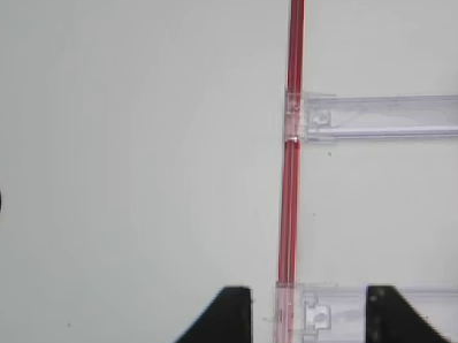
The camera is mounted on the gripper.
[request] How far is the red strip near (292, 147) in front of your fingers, counting only the direction they point?
[reply] 268 mm
[request] L/R offset to the red strip near (292, 147) from the tips?
[reply] 7 mm left
